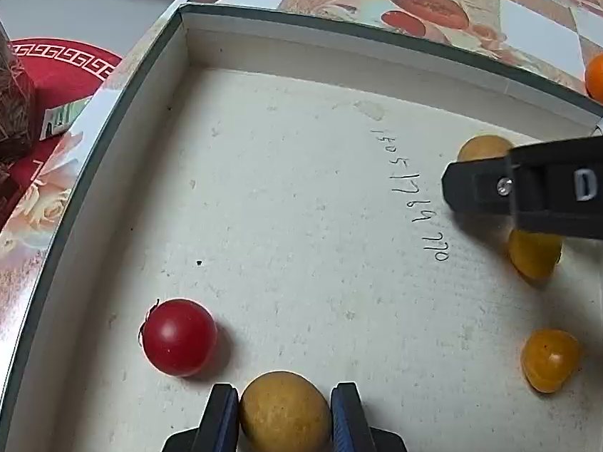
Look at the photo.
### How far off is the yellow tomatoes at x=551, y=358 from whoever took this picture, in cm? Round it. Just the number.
13

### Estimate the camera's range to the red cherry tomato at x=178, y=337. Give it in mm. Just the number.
122

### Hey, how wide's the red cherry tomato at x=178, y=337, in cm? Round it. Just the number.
2

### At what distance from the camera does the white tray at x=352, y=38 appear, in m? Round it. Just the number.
0.17

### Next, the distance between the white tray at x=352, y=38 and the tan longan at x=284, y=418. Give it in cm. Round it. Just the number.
15

